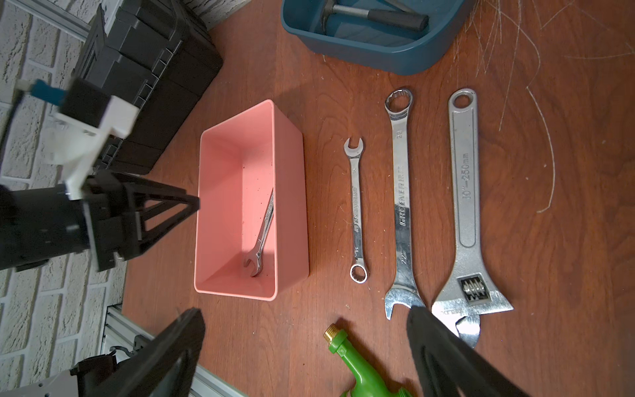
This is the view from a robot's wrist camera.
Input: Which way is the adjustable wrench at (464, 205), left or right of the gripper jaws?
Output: Right.
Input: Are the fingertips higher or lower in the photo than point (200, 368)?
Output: Higher.
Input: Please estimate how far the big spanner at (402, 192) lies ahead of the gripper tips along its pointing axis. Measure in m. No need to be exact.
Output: 0.17 m.
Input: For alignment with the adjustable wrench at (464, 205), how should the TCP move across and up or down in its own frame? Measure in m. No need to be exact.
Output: 0.16 m right / 0.02 m down.
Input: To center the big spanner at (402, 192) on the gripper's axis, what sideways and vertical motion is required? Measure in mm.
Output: 107 mm right / 26 mm down.
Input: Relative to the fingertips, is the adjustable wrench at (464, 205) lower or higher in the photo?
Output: Higher.
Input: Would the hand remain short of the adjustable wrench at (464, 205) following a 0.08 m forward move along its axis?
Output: Yes.
